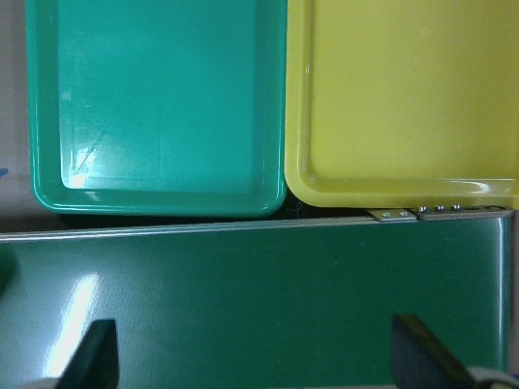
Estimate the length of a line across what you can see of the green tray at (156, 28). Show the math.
Actual span ≈ 24.9 cm
Edges: (28, 74), (284, 74)
Apparent span = 284 - 28 = 256 px
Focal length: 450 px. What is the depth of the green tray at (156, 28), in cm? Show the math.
Distance = focal length · actual span / apparent span = 450 · 24.9 / 256 = 43.8 cm
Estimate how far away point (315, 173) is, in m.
0.449
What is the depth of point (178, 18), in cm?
44.4
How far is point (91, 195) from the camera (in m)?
0.459
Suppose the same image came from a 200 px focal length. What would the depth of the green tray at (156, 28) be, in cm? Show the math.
Distance = focal length · actual span / apparent span = 200 · 24.9 / 256 = 19.5 cm
